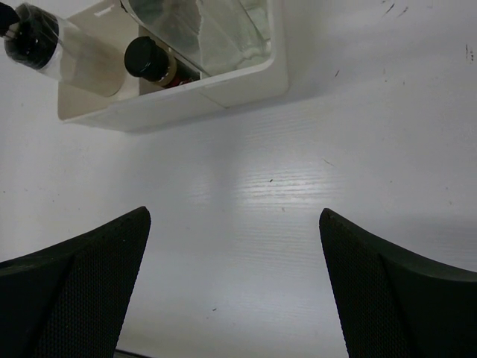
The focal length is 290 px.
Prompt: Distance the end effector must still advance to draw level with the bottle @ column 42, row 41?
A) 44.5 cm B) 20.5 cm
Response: B)

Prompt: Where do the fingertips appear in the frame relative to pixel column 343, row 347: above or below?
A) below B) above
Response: B)

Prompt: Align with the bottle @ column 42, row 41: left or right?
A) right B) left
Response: B)

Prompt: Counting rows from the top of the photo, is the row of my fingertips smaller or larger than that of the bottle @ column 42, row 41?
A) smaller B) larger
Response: B)

